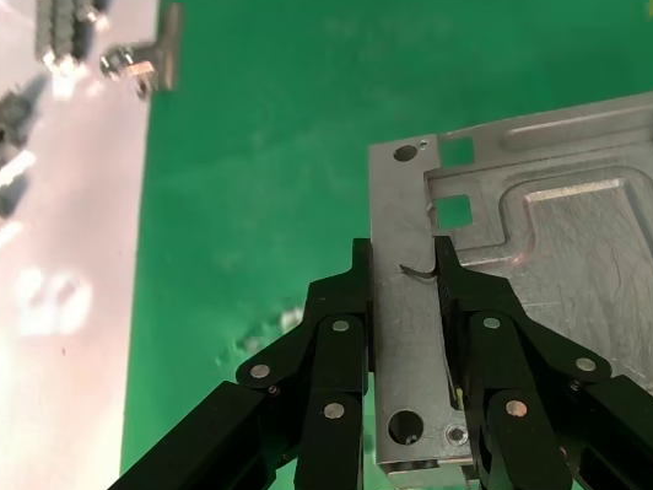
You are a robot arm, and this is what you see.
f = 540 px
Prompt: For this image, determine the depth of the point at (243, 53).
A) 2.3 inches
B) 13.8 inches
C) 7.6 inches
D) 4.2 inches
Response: B

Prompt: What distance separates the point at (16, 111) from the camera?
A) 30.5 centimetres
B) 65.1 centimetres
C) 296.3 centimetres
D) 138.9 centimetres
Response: B

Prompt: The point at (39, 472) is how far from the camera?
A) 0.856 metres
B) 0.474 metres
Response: B

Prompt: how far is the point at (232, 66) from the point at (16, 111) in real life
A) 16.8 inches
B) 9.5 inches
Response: A

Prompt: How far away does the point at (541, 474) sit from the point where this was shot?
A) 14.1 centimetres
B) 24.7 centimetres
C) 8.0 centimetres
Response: C

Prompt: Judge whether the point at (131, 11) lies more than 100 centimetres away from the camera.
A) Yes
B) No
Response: B

